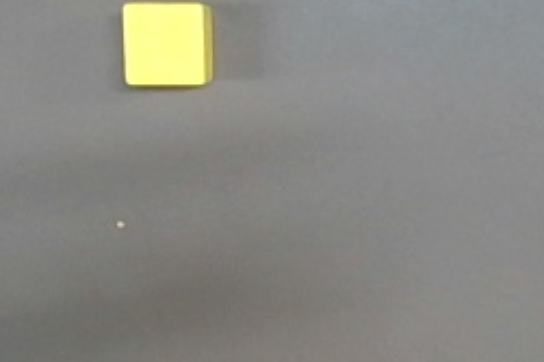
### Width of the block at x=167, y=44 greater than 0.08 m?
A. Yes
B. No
B.

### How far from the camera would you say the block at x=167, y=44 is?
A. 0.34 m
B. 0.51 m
B.

